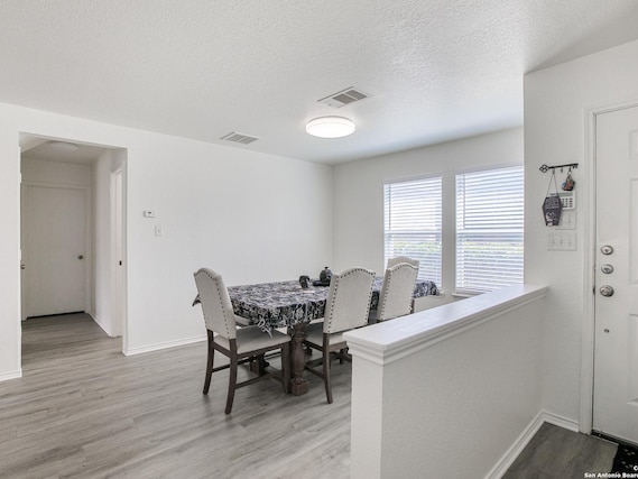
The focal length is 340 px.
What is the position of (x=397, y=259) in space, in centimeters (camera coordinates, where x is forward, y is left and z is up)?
(405, -94, -24)

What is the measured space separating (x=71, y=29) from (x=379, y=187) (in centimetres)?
379

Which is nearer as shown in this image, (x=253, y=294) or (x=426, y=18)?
(x=426, y=18)

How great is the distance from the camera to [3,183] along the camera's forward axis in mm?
2978

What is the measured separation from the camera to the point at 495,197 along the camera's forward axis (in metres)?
3.74

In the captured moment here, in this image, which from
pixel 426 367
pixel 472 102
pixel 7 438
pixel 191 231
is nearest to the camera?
pixel 426 367

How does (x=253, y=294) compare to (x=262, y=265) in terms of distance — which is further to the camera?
(x=262, y=265)

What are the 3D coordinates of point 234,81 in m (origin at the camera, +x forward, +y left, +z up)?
(2.50, 0.61, 1.16)

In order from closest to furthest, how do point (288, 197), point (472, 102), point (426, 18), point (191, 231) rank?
point (426, 18) < point (472, 102) < point (191, 231) < point (288, 197)

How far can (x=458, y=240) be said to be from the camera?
13.2 ft

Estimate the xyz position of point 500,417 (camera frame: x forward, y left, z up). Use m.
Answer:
(1.78, -0.95, -0.93)

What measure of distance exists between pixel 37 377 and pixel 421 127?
4299mm

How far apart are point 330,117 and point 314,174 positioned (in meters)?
2.28

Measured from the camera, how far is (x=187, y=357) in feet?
11.6

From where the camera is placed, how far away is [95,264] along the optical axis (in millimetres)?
5307

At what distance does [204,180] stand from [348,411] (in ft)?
10.1

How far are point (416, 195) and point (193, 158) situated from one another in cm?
284

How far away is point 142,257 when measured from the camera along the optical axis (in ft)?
12.2

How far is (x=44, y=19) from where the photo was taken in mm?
1792

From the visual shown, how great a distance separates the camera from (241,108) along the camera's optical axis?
303 cm

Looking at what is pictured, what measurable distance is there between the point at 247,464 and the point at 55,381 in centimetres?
214

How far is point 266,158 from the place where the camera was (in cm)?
474

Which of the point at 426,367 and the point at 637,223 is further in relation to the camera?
the point at 637,223
